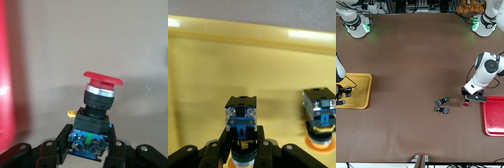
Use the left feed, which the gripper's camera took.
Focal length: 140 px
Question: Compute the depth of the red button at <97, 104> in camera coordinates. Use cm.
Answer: 12.3 centimeters

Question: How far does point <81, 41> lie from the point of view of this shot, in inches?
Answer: 8.5 inches

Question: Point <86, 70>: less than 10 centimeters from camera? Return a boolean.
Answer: false

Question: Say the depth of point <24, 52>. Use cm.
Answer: 22.2 centimeters

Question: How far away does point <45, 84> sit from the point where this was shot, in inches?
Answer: 8.6 inches

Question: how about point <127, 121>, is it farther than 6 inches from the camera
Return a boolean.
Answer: true

